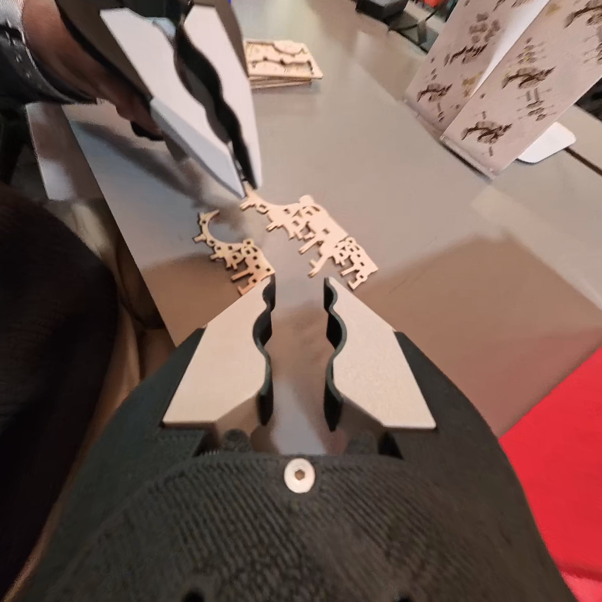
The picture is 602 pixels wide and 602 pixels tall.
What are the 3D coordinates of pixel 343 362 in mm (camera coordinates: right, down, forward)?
(13, 20, 80)

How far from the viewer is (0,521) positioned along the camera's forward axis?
0.461 ft

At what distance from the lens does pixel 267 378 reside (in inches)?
2.96

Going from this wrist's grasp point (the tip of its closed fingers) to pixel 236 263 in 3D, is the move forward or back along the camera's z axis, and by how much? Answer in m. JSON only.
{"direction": "forward", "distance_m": 0.049}

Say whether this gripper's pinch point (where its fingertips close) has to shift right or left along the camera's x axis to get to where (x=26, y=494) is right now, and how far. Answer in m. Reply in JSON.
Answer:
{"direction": "left", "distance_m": 0.164}

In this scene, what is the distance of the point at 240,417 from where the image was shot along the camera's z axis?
67mm

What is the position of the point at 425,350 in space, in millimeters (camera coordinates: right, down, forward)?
(96, 38, 195)

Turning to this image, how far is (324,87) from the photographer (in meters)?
0.354

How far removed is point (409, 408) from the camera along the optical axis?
0.067m

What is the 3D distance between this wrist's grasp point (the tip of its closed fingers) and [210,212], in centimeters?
12.3

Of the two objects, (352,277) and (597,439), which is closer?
(597,439)

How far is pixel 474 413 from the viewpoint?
0.066 m

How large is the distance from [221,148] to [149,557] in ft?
0.560

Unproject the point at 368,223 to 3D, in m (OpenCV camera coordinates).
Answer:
(0.066, -0.076, 0.248)

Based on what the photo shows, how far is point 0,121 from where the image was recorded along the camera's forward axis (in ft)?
3.157

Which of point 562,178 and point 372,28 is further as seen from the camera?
point 372,28

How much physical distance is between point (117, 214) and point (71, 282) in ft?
0.213

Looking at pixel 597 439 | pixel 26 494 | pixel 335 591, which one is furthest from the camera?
pixel 26 494

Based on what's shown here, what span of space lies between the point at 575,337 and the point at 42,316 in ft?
1.389

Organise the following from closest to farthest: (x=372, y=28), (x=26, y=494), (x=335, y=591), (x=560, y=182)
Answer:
(x=335, y=591) < (x=26, y=494) < (x=560, y=182) < (x=372, y=28)

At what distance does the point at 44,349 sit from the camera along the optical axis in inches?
6.73

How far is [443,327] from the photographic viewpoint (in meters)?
0.207

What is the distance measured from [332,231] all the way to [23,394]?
24.8 centimetres

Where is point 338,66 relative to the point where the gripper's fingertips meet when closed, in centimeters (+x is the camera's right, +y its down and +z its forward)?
(5.8, -34.8, 23.7)

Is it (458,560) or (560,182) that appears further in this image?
(560,182)

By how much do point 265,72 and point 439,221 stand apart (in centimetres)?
28.3

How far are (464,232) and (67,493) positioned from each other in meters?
0.394
